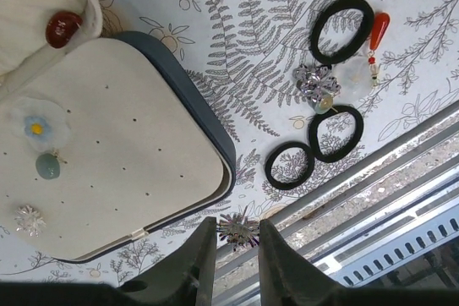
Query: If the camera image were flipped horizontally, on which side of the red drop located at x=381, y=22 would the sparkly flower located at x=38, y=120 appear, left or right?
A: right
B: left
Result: A
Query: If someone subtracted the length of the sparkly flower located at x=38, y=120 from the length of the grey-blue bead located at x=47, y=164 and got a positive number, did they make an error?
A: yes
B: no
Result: A
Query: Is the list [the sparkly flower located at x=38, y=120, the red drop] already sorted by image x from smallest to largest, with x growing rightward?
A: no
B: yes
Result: B
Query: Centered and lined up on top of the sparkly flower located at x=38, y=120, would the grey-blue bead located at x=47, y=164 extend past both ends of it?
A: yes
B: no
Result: B
